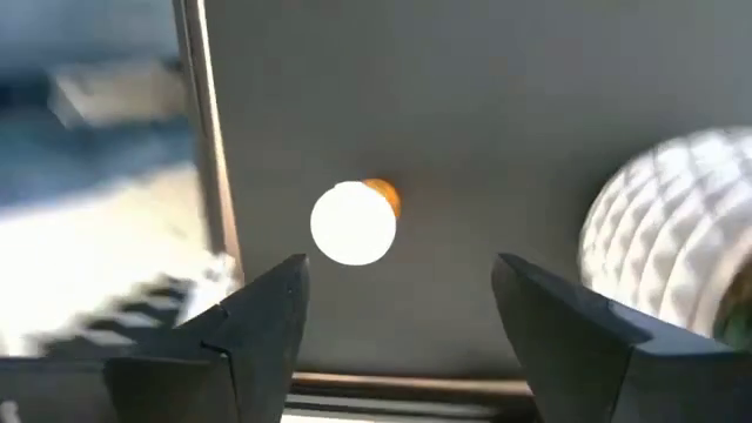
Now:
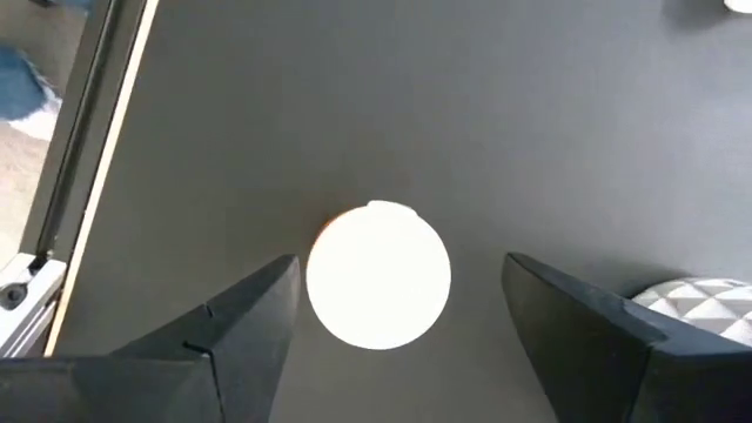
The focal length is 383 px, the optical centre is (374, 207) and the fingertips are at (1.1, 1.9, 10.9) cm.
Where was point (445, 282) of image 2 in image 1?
[390, 219]
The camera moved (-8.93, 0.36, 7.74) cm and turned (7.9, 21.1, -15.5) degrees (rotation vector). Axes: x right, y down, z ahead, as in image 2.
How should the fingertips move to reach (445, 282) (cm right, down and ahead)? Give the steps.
Match in image 1: (390, 219)
Lens distortion: small
Without the rotation = (390, 219) rotated by (-7.9, -21.1, 15.5) degrees = (233, 259)
Shift in x = 233 - 445 = -212 px
Pixels from centre = 233 - 374 = -141 px
Depth = (focal length * move right - pixels from centre * move ahead) / shift = (383 * (-8.93) - (-141) * 7.74) / (-212) = (-3420.19 - (-1091.34)) / (-212) = -2328.85 / (-212) = 11.0 cm
Right of the camera = (x - centre x) * depth / focal length = (445 - 374) * 11.0 / 383 = 2.0 cm
Down from the camera = (y - centre y) * depth / focal length = (282 - 207) * 11.0 / 383 = 2.2 cm
Offset = (right, down, depth) - fingertips = (2.0, 2.2, 11.0) - (1.1, 1.9, 10.9) = (0.9, 0.3, 0.1) cm
Between the fingers? yes
